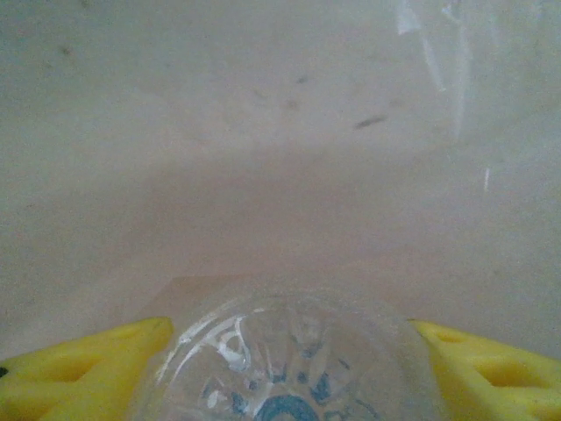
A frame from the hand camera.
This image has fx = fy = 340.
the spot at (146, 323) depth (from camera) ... 84 mm.
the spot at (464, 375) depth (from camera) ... 62 mm.
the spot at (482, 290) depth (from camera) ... 130 mm.
